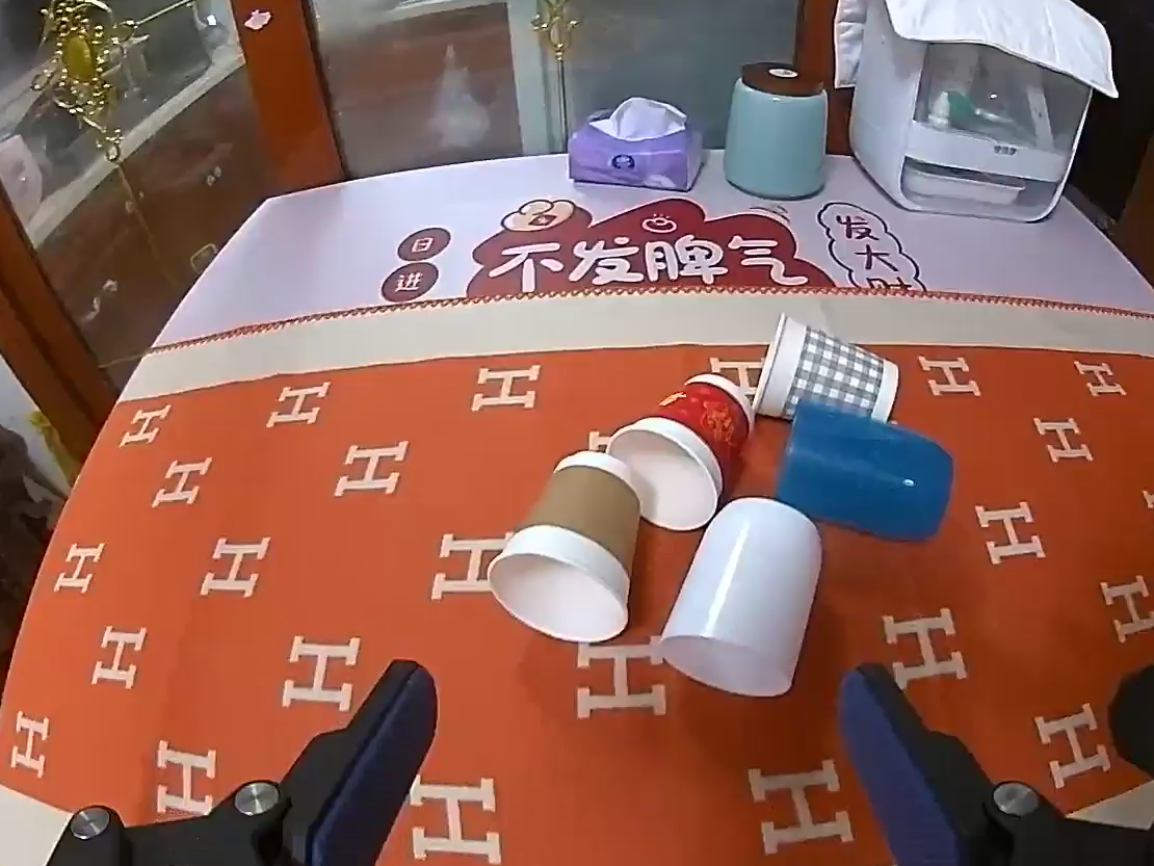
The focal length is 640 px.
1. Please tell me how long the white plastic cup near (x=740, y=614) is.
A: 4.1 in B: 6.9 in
A
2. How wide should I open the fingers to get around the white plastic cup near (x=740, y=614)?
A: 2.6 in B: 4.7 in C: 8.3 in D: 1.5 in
A
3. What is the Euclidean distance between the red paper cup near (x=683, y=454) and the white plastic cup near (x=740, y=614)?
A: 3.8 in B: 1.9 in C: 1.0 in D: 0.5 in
A
